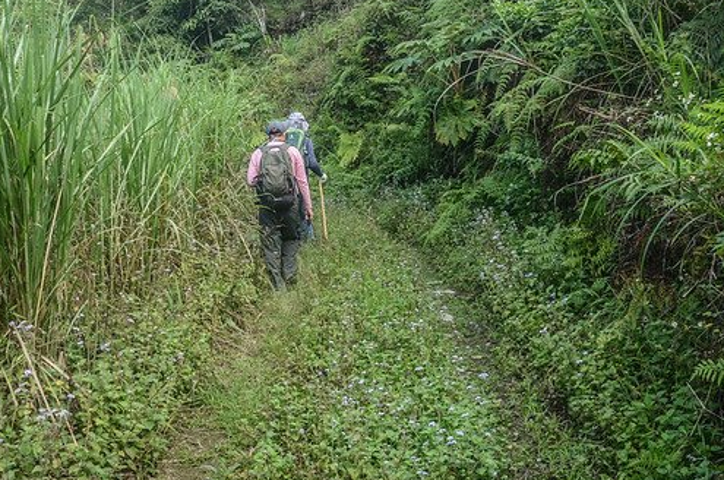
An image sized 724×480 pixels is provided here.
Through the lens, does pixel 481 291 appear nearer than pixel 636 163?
No

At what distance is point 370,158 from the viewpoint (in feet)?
35.5

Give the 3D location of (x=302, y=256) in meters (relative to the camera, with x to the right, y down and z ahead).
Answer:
(-0.68, 0.19, 7.22)

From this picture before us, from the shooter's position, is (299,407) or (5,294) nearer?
(5,294)

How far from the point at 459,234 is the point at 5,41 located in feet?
15.8

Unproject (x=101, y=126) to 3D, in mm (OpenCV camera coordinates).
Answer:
(-1846, -802, 4373)

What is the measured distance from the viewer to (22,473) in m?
2.65

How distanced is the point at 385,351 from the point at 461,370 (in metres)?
0.54

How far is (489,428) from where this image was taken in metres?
3.52

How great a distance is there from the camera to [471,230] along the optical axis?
6.71 metres

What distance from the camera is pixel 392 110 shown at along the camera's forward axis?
984 cm

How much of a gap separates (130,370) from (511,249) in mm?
3330

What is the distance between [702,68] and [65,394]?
14.0ft

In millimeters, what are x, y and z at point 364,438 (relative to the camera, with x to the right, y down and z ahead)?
(4, 984, 3295)

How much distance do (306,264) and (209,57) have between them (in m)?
9.87

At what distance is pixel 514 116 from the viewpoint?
611 centimetres

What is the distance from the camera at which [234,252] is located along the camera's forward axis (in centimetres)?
621

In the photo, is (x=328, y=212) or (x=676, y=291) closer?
(x=676, y=291)

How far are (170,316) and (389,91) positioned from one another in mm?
7271

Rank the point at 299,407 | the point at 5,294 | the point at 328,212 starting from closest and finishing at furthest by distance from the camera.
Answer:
the point at 5,294 < the point at 299,407 < the point at 328,212

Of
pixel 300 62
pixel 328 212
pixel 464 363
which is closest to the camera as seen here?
pixel 464 363

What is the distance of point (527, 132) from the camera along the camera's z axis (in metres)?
6.20

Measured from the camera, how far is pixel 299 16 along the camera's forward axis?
16772 millimetres
